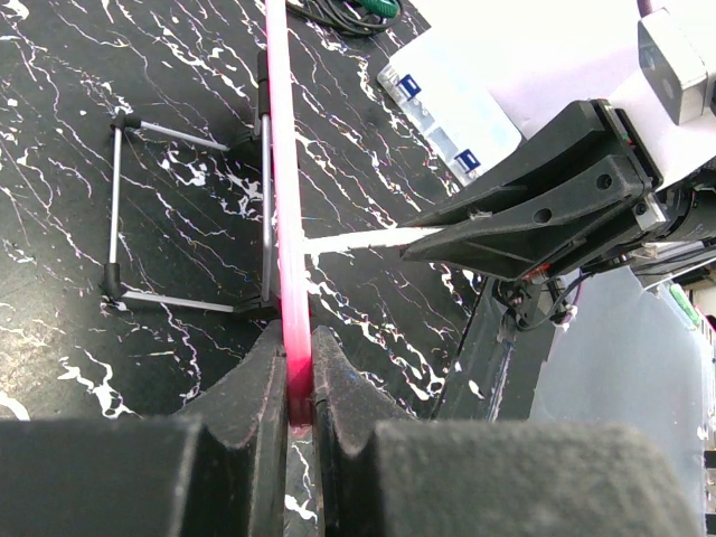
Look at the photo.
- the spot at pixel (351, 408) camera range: 8.0 cm.
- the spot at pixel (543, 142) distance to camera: 27.6 cm.
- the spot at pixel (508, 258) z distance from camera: 30.6 cm.
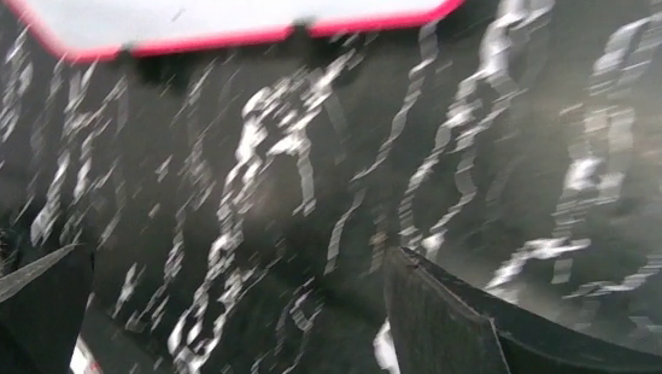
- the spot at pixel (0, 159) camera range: 50.8 cm.
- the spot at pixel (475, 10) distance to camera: 29.3 cm.
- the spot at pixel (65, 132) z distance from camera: 45.8 cm.
